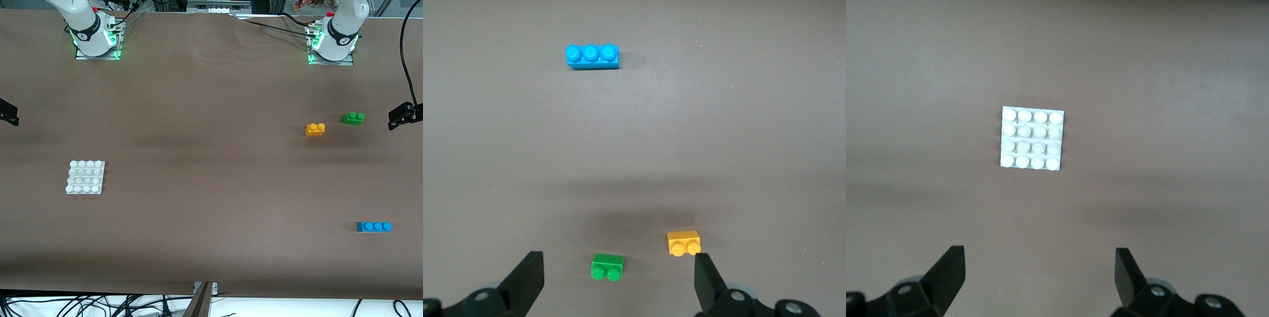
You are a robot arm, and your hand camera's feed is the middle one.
Query: i need the depth for the green two-stud brick at (607, 266)
Answer in a sentence.
Result: That's 51.3 cm.
Query: Out of the spot at pixel (437, 256) and the blue three-stud brick at (592, 57), which is closer in? Answer in a sentence.
Result: The nearer one is the blue three-stud brick at (592, 57).
Query: The green two-stud brick at (607, 266) is how far from the yellow block at (684, 242)? Tell me briefly.
Result: Around 16.2 cm, point to point.
